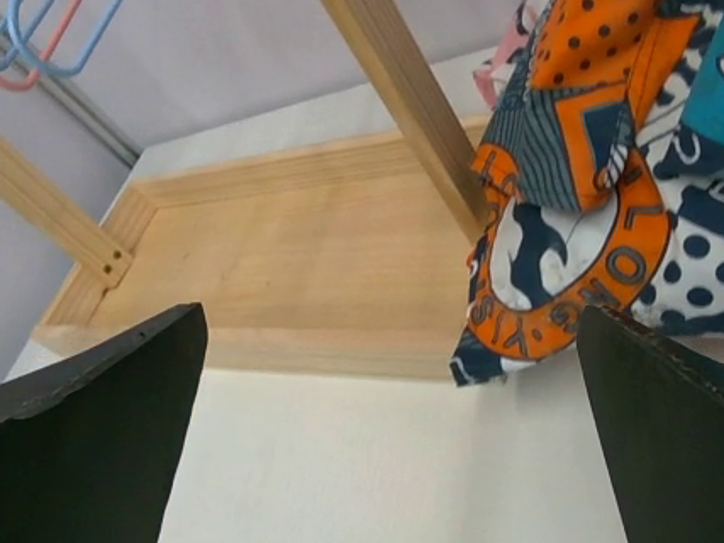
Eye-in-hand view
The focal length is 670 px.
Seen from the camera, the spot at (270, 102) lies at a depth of 92.9 cm.
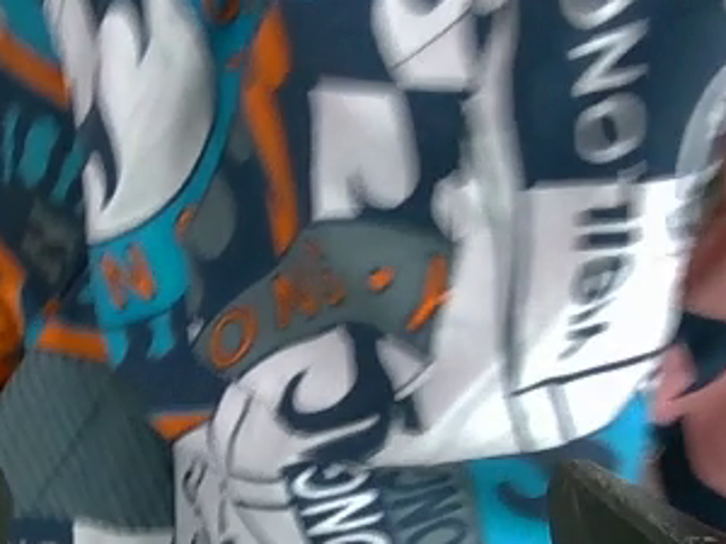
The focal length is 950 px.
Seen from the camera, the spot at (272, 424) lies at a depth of 26.1 cm.
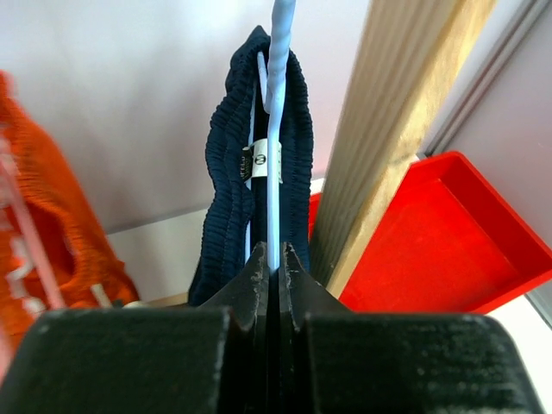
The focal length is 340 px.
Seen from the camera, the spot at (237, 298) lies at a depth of 8.4 cm.
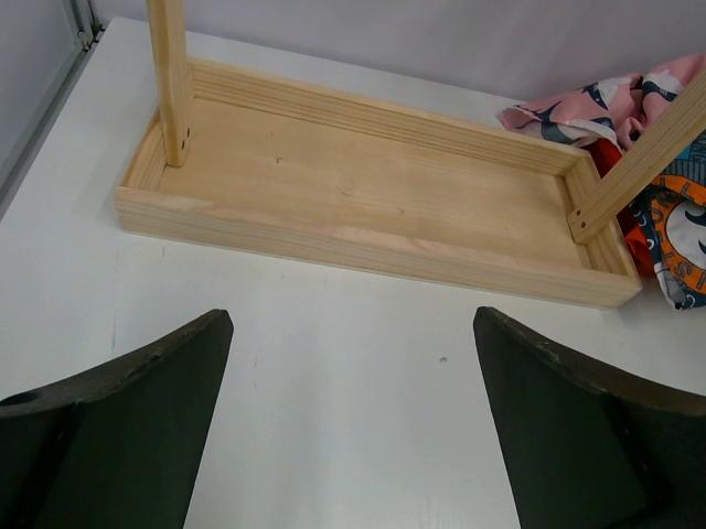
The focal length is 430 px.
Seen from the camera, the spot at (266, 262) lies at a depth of 44.4 cm.
